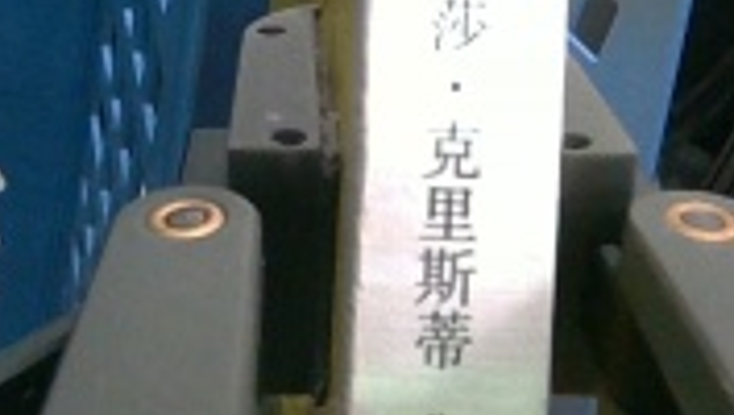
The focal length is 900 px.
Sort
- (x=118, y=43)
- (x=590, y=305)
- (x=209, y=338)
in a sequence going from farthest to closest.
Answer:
(x=118, y=43), (x=590, y=305), (x=209, y=338)

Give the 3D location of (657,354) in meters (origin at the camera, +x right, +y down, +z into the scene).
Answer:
(0.022, 0.011, 0.072)

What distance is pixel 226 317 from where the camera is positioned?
2.56 inches

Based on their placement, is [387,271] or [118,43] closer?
[387,271]

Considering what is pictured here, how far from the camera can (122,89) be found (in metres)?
0.17

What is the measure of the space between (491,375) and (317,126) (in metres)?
0.03

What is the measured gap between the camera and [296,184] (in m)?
0.08

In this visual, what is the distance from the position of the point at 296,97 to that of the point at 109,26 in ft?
0.38

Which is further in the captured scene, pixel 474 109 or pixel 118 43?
pixel 118 43

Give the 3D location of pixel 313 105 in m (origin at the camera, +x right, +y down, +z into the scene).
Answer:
(-0.006, -0.010, 0.091)

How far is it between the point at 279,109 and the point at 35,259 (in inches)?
7.20

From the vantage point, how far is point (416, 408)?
7.8 centimetres

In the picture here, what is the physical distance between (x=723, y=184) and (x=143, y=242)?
1.67 meters

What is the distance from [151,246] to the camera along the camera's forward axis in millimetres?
72

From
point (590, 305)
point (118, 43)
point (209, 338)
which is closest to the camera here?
point (209, 338)

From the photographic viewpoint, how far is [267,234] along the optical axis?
0.09m

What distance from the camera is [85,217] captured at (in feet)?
0.69

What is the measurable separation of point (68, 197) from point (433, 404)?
178 mm

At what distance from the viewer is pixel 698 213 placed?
0.08 metres

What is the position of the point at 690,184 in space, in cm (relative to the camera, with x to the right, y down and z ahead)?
(62.1, -4.7, 175.9)

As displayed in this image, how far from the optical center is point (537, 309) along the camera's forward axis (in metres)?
0.08

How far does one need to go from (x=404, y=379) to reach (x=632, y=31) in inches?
4.06
